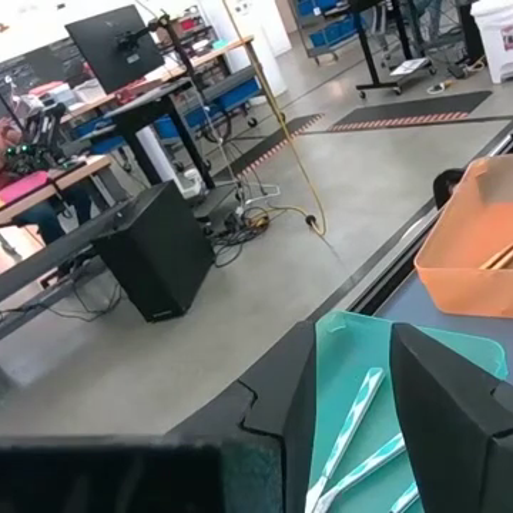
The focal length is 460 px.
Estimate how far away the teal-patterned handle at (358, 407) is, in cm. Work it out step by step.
Actual size ~ 11.6 cm
Edge pixels: (323, 478), (378, 368)
Size in pixels = sqrt((378 - 323)**2 + (478 - 368)**2) = 123 px
Depth = focal length * actual size / size in pixels = 460 * 11.6 / 123 = 43.4 cm
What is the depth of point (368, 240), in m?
2.418
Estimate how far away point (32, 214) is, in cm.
286.5
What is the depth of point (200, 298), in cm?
256.8
